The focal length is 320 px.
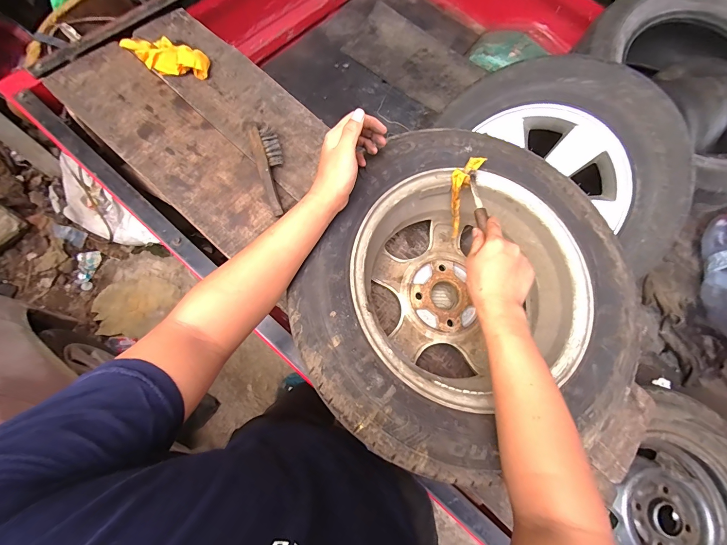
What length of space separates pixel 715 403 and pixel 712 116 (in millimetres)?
774

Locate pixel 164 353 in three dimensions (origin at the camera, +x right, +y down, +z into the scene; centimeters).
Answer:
(-18.6, 7.6, 29.8)

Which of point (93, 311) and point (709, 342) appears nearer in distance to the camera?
point (709, 342)

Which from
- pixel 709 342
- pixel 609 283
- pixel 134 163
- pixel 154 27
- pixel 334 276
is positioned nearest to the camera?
pixel 334 276

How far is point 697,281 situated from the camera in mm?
1009

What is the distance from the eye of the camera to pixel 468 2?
1264mm

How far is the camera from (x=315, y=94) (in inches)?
43.14

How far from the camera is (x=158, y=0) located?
77.9cm

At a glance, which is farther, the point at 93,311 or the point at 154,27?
the point at 93,311

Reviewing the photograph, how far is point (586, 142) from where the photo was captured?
24.68 inches

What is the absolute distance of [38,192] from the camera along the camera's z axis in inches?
50.04

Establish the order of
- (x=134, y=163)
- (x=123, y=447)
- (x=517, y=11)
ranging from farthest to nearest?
(x=517, y=11)
(x=134, y=163)
(x=123, y=447)

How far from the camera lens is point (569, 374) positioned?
430 millimetres

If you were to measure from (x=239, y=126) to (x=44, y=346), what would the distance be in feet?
3.083

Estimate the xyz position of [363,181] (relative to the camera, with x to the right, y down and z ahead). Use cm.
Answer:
(0.0, -13.3, 46.9)

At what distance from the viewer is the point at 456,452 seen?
1.224 ft

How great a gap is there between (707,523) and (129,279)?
6.400ft

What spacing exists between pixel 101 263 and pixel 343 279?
1.378 meters

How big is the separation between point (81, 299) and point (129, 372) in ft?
4.580

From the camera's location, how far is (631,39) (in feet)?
2.485

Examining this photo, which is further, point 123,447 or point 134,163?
point 134,163

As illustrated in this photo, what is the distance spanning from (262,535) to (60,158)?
1.702m

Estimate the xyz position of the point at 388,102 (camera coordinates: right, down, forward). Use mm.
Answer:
(88, -599, 1125)
